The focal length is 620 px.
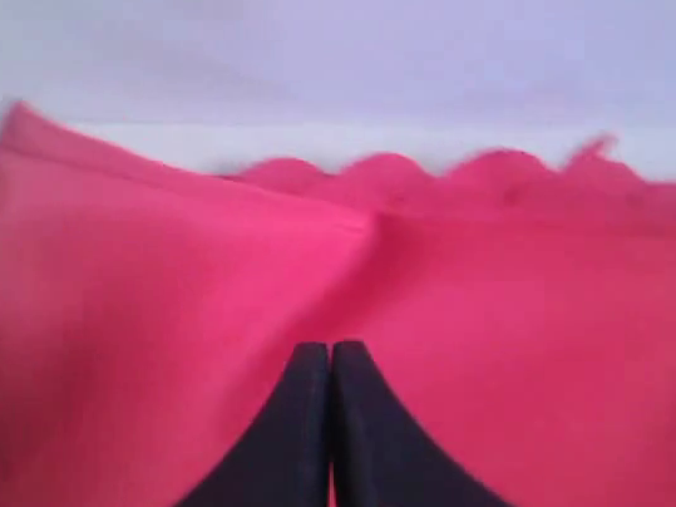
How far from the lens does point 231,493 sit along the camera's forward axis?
2.82 inches

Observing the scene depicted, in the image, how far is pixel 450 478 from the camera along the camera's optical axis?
0.074 metres

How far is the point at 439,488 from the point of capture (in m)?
0.072

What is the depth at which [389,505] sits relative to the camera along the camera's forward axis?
2.69 inches

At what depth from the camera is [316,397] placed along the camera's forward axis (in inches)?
3.75

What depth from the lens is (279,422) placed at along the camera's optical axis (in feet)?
0.289

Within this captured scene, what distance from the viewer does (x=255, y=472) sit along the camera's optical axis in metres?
0.076

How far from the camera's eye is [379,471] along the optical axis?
7.6 centimetres

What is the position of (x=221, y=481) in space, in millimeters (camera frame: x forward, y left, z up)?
(75, 14, -27)

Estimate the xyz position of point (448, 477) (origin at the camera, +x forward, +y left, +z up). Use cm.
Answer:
(7.4, -1.3, -2.6)

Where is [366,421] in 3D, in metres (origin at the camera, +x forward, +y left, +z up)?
(0.088, -0.004, -0.023)

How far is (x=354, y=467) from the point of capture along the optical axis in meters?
0.078
